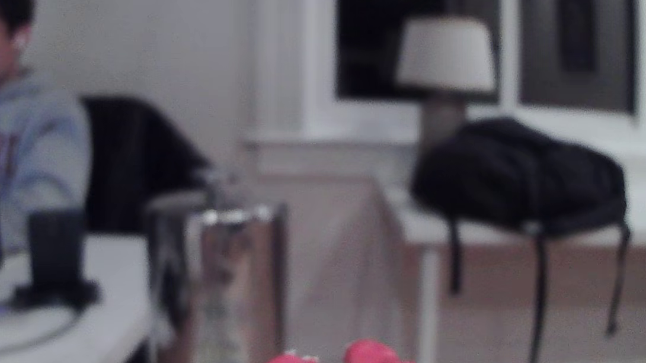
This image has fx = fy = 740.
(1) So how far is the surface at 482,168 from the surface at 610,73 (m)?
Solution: 0.81
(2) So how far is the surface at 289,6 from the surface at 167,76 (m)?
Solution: 0.35
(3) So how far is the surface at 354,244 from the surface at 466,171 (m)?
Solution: 0.58
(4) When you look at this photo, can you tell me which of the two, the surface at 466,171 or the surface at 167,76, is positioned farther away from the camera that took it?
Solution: surface at 167,76
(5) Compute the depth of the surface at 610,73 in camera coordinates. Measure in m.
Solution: 1.78
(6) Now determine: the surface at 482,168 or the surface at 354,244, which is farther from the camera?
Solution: surface at 354,244
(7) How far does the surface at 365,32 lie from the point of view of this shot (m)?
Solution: 1.76
